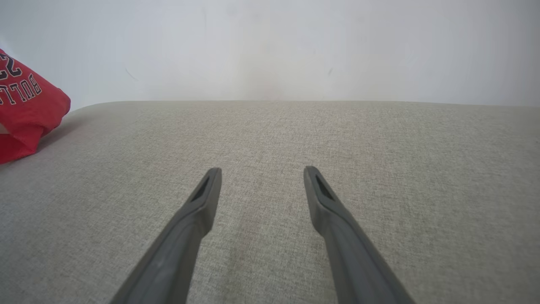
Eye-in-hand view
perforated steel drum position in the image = Perforated steel drum not found
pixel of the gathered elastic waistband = Can't see any gathered elastic waistband
